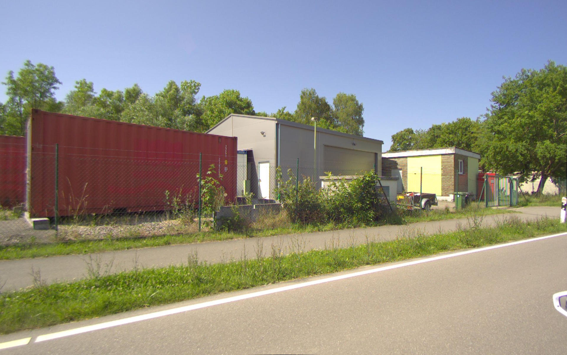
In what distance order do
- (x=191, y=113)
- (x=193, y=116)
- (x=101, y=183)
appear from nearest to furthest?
(x=101, y=183) < (x=191, y=113) < (x=193, y=116)

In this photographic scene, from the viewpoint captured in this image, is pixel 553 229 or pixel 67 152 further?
pixel 553 229

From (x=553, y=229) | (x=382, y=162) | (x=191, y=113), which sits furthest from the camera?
(x=191, y=113)

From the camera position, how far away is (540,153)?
29633 mm

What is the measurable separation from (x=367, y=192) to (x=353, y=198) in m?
0.68

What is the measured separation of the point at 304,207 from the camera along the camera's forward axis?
361 inches

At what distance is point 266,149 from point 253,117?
240 cm

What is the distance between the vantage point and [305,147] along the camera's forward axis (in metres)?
18.2

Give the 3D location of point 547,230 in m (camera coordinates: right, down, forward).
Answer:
(8.34, 1.55, 9.27)

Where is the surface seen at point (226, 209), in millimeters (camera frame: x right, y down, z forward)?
(-1658, 818, 8180)

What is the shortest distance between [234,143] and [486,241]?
8560mm

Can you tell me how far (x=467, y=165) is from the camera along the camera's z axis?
2453cm

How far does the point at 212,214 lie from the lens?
311 inches

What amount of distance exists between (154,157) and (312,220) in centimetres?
535

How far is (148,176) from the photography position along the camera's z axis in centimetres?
909

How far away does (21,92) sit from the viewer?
3595 cm

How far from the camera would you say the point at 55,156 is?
294 inches

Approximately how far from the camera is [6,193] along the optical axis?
10.5 m

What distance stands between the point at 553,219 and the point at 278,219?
9.76 m

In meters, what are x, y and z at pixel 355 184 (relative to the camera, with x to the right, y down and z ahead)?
(2.53, 0.16, 10.49)

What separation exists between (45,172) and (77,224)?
1.49 metres

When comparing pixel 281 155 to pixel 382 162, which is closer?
pixel 281 155

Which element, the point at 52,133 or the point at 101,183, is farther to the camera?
the point at 101,183
